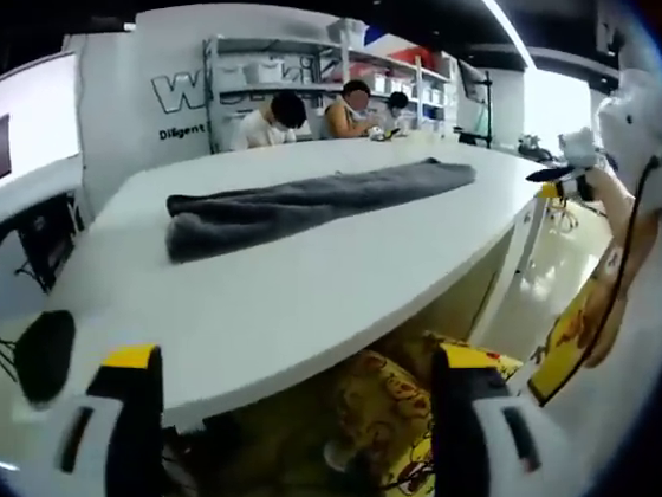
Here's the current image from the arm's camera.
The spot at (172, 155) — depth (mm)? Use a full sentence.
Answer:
The spot at (172, 155) appears at a camera distance of 2156 mm.
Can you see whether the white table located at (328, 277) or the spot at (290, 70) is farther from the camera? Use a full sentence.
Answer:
Comparing how far the white table located at (328, 277) and the spot at (290, 70) are from the camera, the farther is the spot at (290, 70).
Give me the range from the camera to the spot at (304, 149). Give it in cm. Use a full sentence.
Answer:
In camera coordinates, the spot at (304, 149) has a depth of 109.3 cm.
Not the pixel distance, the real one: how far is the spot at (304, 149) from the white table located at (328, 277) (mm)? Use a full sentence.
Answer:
The real-world distance between the spot at (304, 149) and the white table located at (328, 277) is approximately 1005 mm.
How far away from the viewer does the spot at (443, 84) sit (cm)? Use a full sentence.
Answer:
The spot at (443, 84) appears at a camera distance of 415.6 cm.
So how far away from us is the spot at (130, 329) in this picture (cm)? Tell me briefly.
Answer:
The spot at (130, 329) sits 14.8 cm from the camera.
